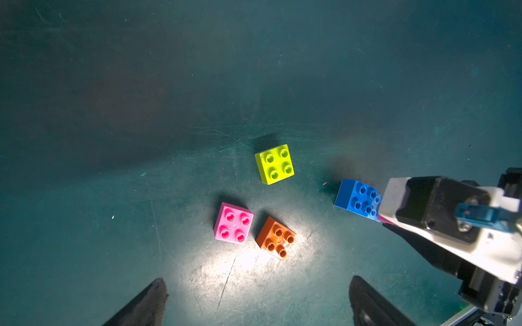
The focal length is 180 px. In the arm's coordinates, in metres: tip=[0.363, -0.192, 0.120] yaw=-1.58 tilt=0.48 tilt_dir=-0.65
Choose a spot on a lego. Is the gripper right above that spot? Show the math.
Lego: at (234, 218)
Spot straight below the gripper: (232, 216)
Error right in the picture ≈ 0.002 m
Error up in the picture ≈ -0.003 m
Picture right, in the arm's axes = (cos(yaw), sin(yaw)) = (cos(-1.58), sin(-1.58)) = (-0.009, -1.000)
Picture up, in the arm's axes = (-sin(yaw), cos(yaw)) = (1.000, -0.009)
Move = error right × picture right + error up × picture up = 0.002 × (-0.009, -1.000) + (-0.003) × (1.000, -0.009) = (-0.003, -0.002) m
New position = tip + move = (0.363, -0.192) + (-0.003, -0.002) = (0.360, -0.194) m
Length of the move = √((-0.003)² + (-0.002)²) = 0.004 m
Lined up (within 0.02 m)? 0.004 < 0.02, so yes
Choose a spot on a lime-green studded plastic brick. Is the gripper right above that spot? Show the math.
Lime-green studded plastic brick: at (272, 160)
Spot straight below the gripper: (232, 216)
Error right in the picture ≈ 0.041 m
Error up in the picture ≈ 0.049 m
Picture right, in the arm's axes = (cos(yaw), sin(yaw)) = (cos(-1.58), sin(-1.58)) = (-0.009, -1.000)
Picture up, in the arm's axes = (-sin(yaw), cos(yaw)) = (1.000, -0.009)
Move = error right × picture right + error up × picture up = 0.041 × (-0.009, -1.000) + 0.049 × (1.000, -0.009) = (0.049, -0.041) m
New position = tip + move = (0.363, -0.192) + (0.049, -0.041) = (0.412, -0.233) m
Length of the move = √(0.049² + (-0.041)²) = 0.064 m
Lined up (within 0.02 m)? 0.064 ≥ 0.02, so no
